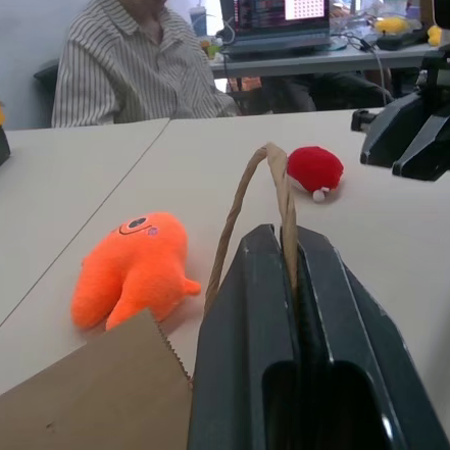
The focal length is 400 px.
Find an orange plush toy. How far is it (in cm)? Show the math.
Location: (133, 273)
Edges: (76, 288), (185, 259)
Apparent size = sqrt((185 - 76)^2 + (288 - 259)^2) = 113 px
True size ≈ 8.6 cm
Depth = focal length * true size / apparent size = 400 * 8.6 / 113 = 30.4 cm
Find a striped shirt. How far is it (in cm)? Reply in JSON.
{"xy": [118, 78], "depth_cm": 89.0}
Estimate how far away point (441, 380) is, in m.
0.231
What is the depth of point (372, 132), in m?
0.191
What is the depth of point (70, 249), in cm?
40.9
